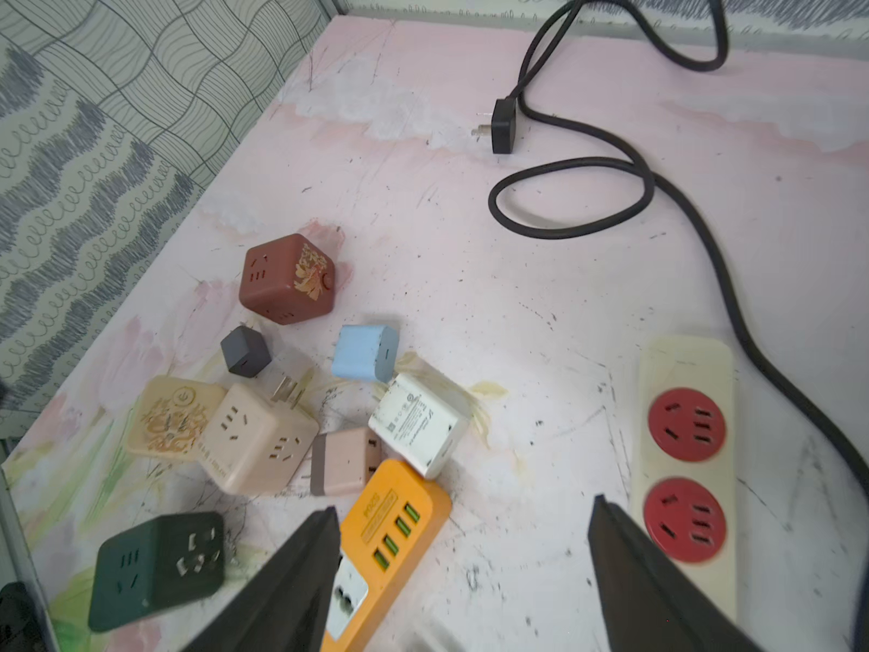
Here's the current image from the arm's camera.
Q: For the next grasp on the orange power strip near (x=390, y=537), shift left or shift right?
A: left
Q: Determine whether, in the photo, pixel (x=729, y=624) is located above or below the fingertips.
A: below
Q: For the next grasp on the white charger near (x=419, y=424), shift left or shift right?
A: left
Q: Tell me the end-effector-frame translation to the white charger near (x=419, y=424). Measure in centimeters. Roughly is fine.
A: left by 3cm / down by 9cm / forward by 13cm
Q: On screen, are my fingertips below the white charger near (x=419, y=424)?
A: yes
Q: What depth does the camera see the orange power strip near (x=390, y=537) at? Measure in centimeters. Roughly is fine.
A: 23cm
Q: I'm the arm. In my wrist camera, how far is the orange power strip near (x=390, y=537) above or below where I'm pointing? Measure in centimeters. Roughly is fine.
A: down by 13cm
